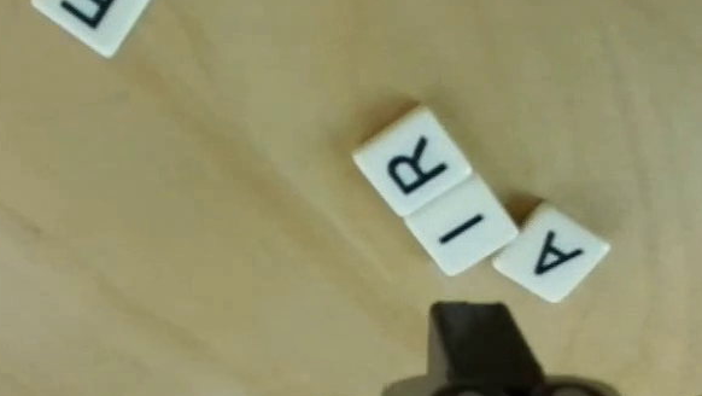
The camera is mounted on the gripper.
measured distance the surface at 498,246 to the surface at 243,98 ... 64 millimetres
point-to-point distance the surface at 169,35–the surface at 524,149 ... 77 millimetres
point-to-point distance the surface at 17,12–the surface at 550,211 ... 118 millimetres
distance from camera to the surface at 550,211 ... 193 millimetres
